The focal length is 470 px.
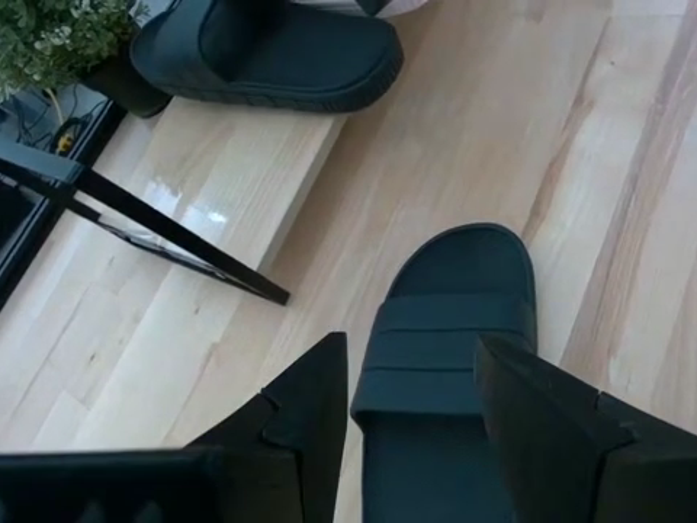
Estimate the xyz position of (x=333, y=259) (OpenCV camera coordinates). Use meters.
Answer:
(-0.011, -0.002, 0.355)

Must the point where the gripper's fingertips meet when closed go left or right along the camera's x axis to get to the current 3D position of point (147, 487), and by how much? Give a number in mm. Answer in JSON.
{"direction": "left", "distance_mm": 30}

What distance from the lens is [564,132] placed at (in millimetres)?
312

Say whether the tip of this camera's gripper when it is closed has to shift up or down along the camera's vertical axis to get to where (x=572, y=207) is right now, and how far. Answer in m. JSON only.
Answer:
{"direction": "up", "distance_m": 0.054}

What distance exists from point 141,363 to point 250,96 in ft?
0.77

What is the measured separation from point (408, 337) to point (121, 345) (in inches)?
11.47

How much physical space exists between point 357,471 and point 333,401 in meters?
0.23

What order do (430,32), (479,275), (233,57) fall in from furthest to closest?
(430,32) → (233,57) → (479,275)

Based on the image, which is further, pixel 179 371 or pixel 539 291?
pixel 179 371

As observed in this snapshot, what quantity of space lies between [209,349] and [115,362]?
10.3 cm

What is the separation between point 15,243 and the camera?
52.8 centimetres

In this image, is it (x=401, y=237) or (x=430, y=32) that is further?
(x=430, y=32)

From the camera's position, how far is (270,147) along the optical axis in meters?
0.37

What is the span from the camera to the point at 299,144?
0.35 meters

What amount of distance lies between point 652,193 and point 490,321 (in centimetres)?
13.7

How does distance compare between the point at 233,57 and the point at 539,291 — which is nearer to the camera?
the point at 539,291

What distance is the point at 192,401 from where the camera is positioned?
35.9 cm

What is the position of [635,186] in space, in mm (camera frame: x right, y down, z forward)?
(174, -45, 277)

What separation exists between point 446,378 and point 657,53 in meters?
0.27

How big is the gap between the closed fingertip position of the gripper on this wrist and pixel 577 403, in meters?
0.04

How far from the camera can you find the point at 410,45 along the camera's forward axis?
16.16 inches

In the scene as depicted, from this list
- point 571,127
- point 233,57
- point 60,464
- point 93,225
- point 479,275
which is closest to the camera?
point 60,464

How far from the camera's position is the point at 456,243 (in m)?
0.29

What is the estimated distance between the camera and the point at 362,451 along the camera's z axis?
0.26 m

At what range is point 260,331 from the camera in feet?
1.17

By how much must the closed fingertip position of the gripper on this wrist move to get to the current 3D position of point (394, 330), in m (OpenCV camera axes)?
(0.010, 0.016, 0.140)

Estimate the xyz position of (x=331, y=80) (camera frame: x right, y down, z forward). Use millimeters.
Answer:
(-11, -123, 322)
